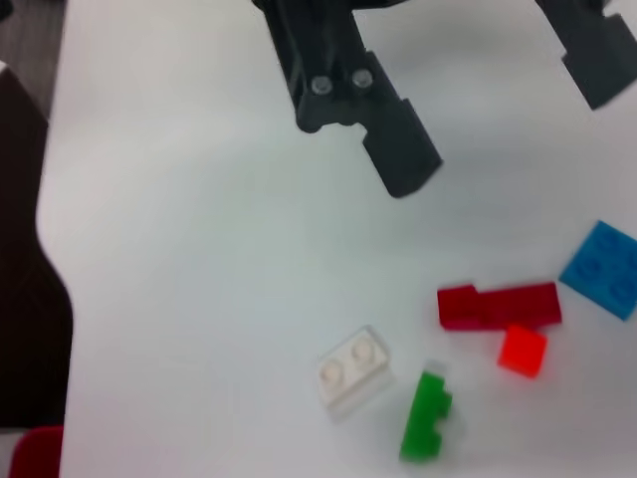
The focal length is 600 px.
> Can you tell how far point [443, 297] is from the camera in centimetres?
~25.5 centimeters
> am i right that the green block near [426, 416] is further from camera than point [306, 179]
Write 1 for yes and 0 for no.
0
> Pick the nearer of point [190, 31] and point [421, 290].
Point [421, 290]
